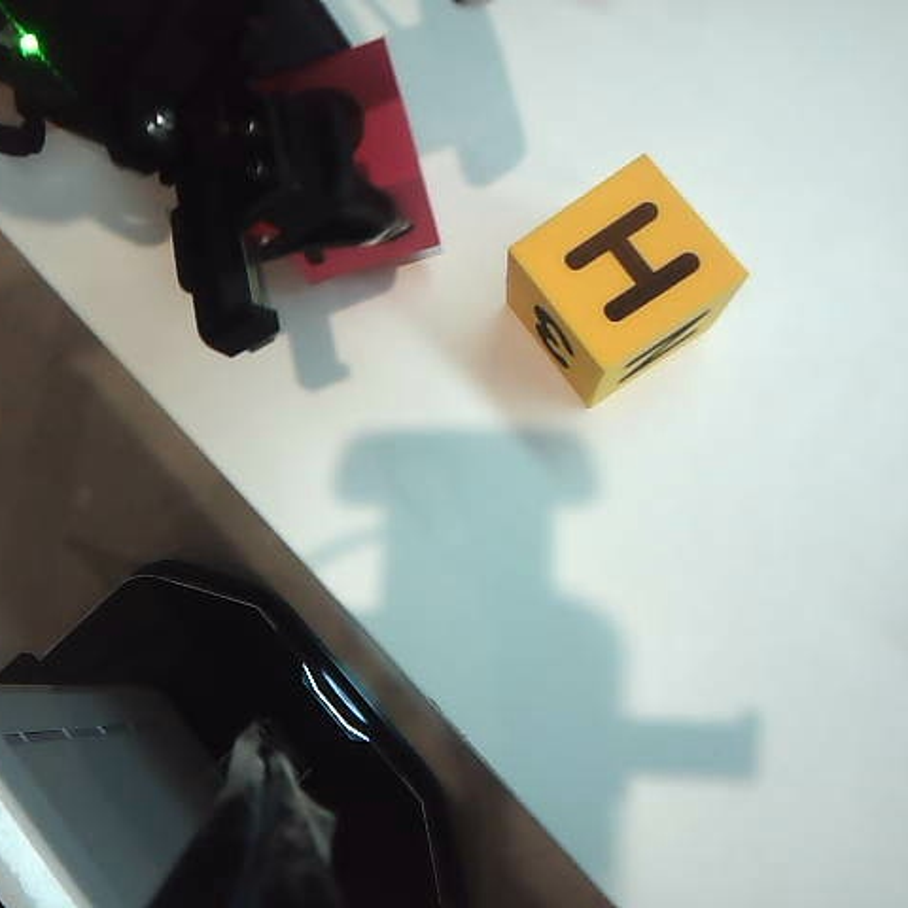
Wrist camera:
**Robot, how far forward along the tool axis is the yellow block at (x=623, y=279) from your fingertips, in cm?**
around 18.7 cm

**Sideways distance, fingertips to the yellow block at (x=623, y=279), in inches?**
3.5 in to the right

